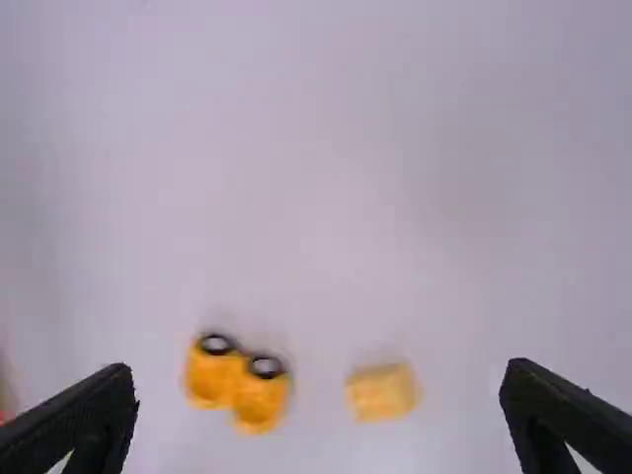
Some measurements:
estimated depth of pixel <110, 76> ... 32.6 cm
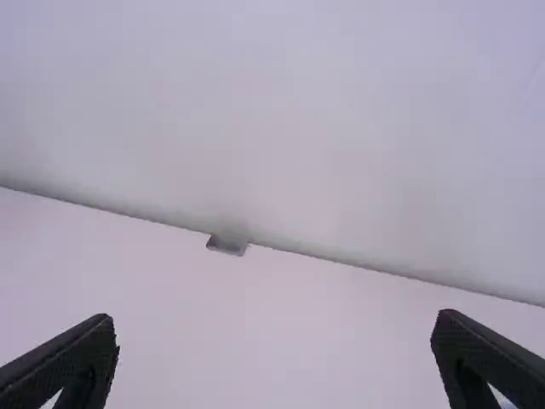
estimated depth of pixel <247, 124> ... 44.8 cm
